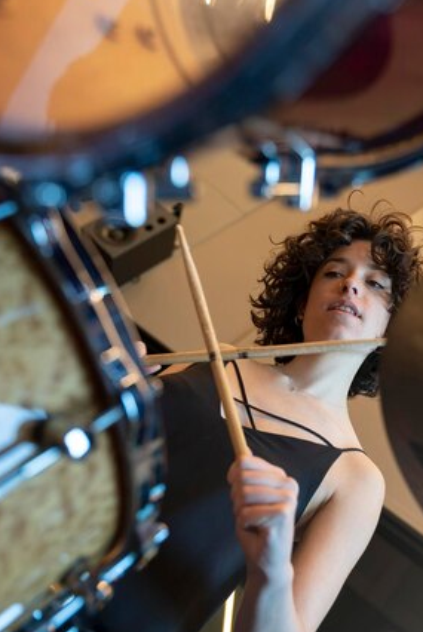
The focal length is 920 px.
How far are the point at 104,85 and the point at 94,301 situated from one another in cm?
12

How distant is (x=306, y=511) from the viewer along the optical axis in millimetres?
954

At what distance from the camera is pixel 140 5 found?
49cm

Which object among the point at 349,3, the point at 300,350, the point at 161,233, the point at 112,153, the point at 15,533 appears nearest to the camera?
the point at 349,3

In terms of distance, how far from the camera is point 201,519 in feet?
2.90

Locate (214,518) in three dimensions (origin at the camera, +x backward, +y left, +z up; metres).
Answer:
(-0.89, 0.00, -0.20)

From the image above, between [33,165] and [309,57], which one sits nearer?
[309,57]

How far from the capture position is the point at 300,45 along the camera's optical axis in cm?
36

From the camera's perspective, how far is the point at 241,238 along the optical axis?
1696mm

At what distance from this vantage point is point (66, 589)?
0.57m

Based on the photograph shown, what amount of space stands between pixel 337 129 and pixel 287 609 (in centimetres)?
46

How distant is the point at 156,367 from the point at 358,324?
0.23m

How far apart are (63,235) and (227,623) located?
2.48ft

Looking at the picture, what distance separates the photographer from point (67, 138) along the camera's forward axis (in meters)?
0.45

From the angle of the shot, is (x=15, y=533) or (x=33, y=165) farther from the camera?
(x=15, y=533)

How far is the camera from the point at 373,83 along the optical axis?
17.9 inches

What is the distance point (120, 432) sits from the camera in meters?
0.54

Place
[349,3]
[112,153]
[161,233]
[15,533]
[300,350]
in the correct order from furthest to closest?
1. [161,233]
2. [300,350]
3. [15,533]
4. [112,153]
5. [349,3]

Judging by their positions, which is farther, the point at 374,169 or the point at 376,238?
the point at 376,238

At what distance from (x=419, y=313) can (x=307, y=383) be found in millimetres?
534

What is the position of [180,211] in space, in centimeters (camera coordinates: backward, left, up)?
(-165, 5, 19)

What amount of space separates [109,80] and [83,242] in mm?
122

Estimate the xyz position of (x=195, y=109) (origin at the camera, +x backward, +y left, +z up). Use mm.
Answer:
(-391, 7, 87)
